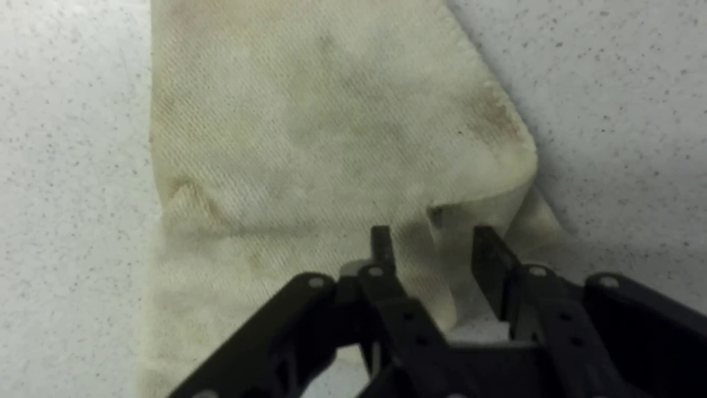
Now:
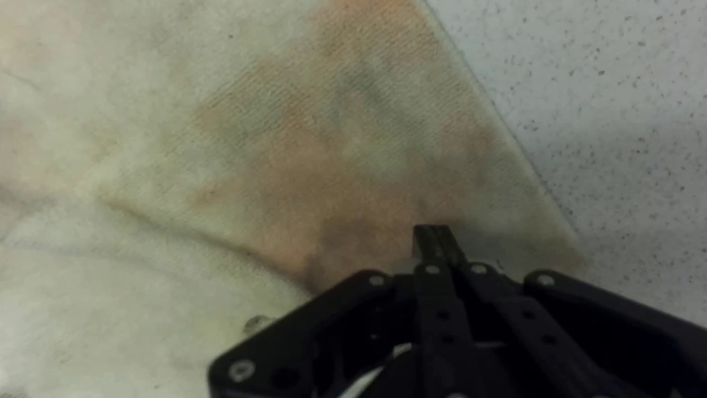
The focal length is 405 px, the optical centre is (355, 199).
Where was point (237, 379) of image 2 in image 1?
on the gripper
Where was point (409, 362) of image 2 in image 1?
on the gripper
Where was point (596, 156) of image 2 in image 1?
[553, 130]
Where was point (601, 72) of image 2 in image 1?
[555, 39]
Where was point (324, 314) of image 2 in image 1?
on the gripper
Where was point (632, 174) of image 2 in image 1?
[595, 151]
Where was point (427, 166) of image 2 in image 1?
[372, 133]
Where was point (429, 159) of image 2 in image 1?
[374, 125]
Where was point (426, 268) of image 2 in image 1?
on the gripper
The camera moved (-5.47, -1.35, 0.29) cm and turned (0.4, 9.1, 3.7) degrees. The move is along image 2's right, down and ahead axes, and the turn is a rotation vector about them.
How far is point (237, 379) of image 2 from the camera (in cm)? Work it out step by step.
Same point in image 1: it moves with the camera, so can't triangulate
Estimated depth ≈ 8.4 cm
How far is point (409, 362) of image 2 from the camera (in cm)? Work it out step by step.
Same point in image 1: it moves with the camera, so can't triangulate
Estimated depth ≈ 9.1 cm
